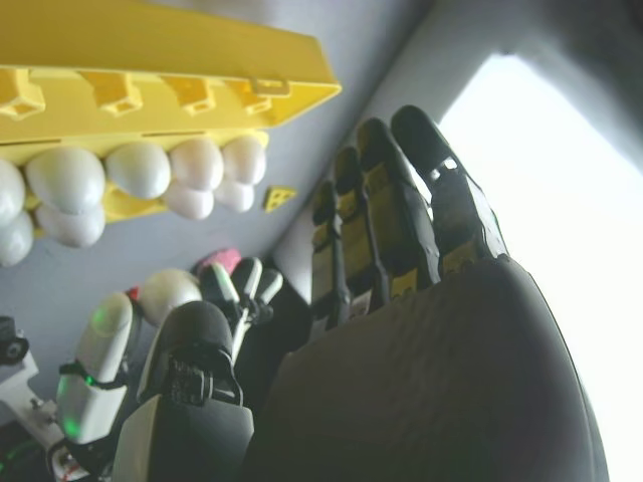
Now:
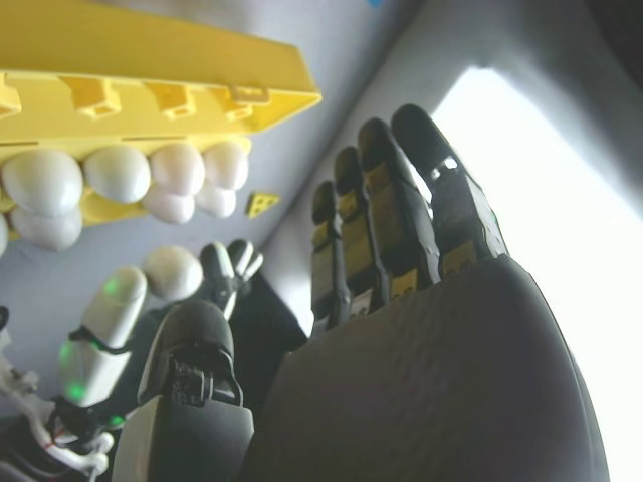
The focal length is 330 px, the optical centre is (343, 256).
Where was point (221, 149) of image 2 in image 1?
[240, 143]
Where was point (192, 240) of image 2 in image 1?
[211, 234]
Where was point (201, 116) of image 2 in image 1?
[221, 111]
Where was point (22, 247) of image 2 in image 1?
[47, 245]
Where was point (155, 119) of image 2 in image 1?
[175, 115]
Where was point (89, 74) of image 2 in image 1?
[110, 69]
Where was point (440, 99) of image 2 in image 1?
[461, 89]
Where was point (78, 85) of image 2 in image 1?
[100, 82]
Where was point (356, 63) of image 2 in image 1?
[374, 53]
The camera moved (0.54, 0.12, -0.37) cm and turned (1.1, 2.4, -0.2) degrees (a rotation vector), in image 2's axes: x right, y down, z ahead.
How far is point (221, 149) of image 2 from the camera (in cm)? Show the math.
In image 1: (240, 143)
Lens distortion: small
Without the rotation = (240, 143) rotated by (-1.1, -2.4, 0.2) degrees = (226, 148)
Disparity in x = 226 - 221 = 5 px, too small to triangulate
Estimated depth ≈ 29.4 cm
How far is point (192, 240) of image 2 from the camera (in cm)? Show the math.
In image 1: (211, 234)
Lens distortion: small
Without the rotation = (211, 234) rotated by (-1.1, -2.4, 0.2) degrees = (195, 240)
Disparity in x = 195 - 192 = 3 px, too small to triangulate
Estimated depth ≈ 47.0 cm
